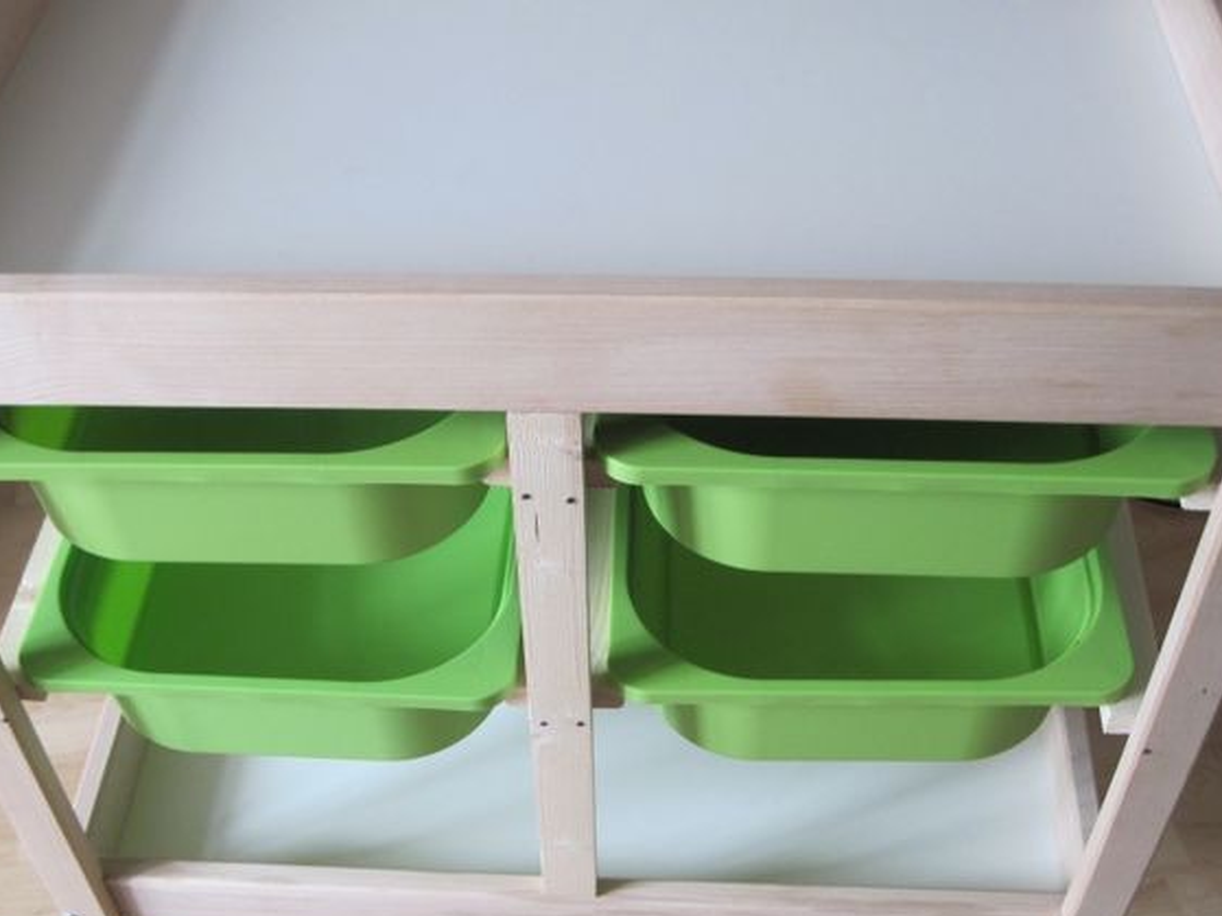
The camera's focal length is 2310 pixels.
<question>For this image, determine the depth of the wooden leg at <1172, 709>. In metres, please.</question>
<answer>1.242</answer>
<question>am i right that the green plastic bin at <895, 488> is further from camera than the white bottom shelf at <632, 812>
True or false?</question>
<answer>false</answer>
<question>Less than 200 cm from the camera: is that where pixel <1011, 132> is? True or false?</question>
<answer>true</answer>
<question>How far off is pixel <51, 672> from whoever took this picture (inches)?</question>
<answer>52.6</answer>
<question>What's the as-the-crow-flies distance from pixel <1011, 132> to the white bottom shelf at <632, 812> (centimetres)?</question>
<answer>56.6</answer>
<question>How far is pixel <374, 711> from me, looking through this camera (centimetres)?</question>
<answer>137.4</answer>
